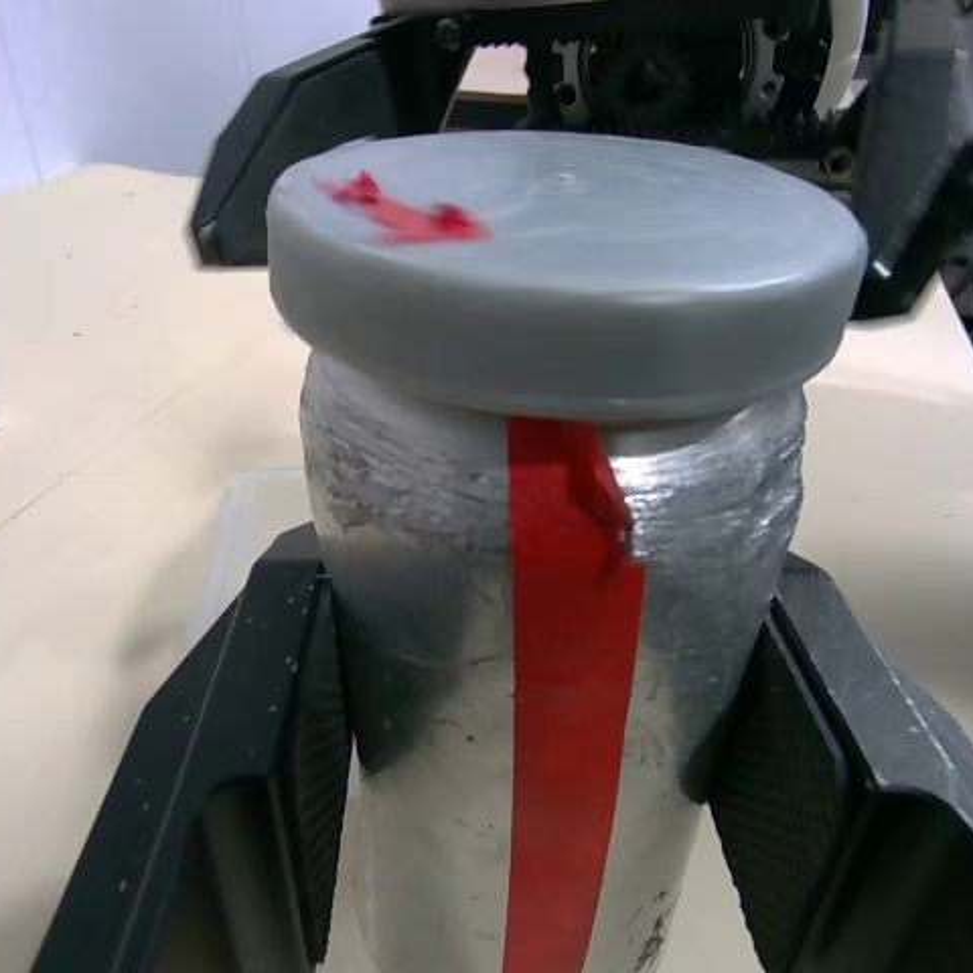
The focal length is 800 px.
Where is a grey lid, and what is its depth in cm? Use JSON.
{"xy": [712, 292], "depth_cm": 5.3}
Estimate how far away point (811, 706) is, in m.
0.063
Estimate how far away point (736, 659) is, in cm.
6.9
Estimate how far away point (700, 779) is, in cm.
7.6
